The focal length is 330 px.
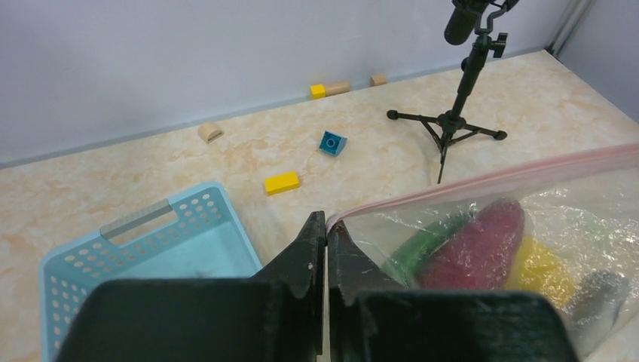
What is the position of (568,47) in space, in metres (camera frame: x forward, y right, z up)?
(0.713, 0.540, 0.295)

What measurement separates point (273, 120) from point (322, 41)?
0.164 meters

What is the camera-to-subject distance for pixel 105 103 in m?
0.536

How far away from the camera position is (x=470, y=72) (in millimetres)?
408

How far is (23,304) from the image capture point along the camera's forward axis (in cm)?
40.6

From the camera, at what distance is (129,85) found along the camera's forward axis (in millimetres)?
525

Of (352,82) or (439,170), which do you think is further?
(352,82)

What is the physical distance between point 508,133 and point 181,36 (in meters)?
0.555

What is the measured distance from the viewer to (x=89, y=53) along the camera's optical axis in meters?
0.469

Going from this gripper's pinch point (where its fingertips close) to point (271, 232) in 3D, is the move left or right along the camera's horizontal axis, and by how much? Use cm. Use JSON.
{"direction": "left", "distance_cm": 7.5}

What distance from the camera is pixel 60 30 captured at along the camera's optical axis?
17.23 inches

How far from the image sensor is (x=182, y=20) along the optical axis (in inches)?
18.69

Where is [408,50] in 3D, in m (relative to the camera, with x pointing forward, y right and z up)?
(0.642, 0.165, 0.259)

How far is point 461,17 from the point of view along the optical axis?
1.443ft

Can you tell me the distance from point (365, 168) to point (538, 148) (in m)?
0.293

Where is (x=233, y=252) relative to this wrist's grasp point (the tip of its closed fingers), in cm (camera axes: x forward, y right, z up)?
(28.9, -12.2, -7.6)

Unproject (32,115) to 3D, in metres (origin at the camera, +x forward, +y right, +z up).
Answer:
(0.514, -0.468, 0.104)

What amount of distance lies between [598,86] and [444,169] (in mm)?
451

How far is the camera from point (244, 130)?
577mm

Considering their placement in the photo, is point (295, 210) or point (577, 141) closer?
point (295, 210)

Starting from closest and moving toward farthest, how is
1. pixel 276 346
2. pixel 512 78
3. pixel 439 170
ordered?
pixel 276 346, pixel 439 170, pixel 512 78

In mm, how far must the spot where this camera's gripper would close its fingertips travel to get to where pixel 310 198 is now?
339

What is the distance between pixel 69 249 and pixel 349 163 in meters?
0.379

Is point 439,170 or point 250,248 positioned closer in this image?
point 250,248

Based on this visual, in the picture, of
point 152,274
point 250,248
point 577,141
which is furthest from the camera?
point 577,141

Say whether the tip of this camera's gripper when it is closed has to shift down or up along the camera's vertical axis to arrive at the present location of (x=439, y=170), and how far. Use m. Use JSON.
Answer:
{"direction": "up", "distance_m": 0.035}

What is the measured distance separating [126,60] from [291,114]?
271 mm
